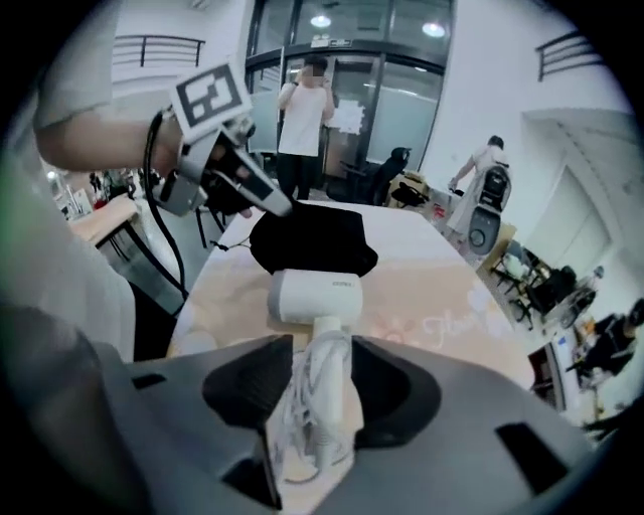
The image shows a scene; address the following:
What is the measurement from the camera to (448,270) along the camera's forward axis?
13.00 inches

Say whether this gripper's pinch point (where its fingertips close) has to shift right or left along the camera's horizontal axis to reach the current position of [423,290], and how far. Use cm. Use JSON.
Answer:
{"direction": "right", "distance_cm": 21.1}

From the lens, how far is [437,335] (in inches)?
8.06

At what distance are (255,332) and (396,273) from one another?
0.943ft

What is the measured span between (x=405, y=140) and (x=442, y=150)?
599 mm

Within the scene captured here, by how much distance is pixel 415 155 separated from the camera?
1.88m

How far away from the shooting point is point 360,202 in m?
1.53

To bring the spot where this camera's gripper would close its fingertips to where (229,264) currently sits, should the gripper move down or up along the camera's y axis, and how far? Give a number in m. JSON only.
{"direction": "up", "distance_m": 0.046}

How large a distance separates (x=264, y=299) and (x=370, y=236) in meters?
0.30

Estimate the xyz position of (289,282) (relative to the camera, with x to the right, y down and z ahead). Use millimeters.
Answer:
(-40, 26, 178)

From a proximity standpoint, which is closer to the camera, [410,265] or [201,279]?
[201,279]

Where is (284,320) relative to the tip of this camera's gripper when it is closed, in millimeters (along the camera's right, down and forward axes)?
(-41, 21, 71)

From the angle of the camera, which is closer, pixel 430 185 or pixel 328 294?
pixel 328 294

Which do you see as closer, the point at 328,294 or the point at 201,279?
the point at 328,294

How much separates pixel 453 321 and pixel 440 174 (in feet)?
7.96

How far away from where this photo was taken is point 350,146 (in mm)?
2134

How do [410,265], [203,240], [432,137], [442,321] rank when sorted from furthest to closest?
[432,137] → [203,240] → [410,265] → [442,321]

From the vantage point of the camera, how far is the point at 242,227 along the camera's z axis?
37.4 cm

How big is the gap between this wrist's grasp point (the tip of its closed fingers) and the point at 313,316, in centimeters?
7.0

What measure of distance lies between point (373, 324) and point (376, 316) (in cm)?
1.6

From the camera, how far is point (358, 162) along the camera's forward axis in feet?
7.43

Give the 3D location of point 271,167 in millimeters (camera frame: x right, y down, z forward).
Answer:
(-1132, -2029, 2908)

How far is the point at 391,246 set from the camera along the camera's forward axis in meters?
0.37

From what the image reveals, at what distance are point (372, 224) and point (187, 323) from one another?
496mm

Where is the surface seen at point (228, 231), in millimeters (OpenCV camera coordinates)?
(-245, -75, 355)

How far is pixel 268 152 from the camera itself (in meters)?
2.69

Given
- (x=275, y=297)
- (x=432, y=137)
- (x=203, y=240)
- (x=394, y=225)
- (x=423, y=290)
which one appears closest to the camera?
(x=275, y=297)
